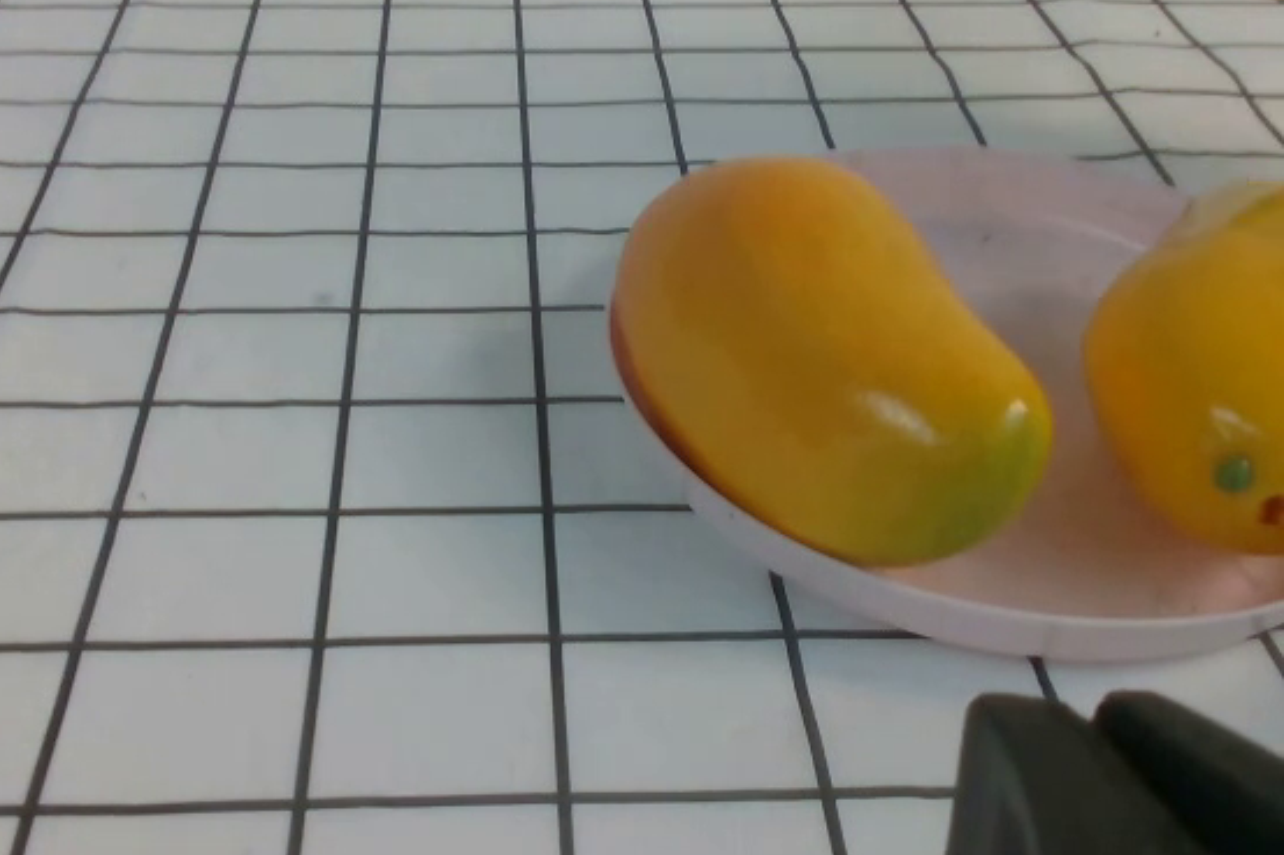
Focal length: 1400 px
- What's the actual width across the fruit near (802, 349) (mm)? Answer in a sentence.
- A grasp on the fruit near (802, 349) requires a jaw opening of about 62mm.
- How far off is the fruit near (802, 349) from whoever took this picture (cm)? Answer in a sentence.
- From where the picture was taken, the fruit near (802, 349) is about 26.7cm away.
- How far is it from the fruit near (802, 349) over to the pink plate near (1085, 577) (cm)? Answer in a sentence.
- Between the fruit near (802, 349) and the pink plate near (1085, 577), the distance is 8.4cm.
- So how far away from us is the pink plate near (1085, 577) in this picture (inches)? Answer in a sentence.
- Along the camera's viewing axis, the pink plate near (1085, 577) is 11.7in out.
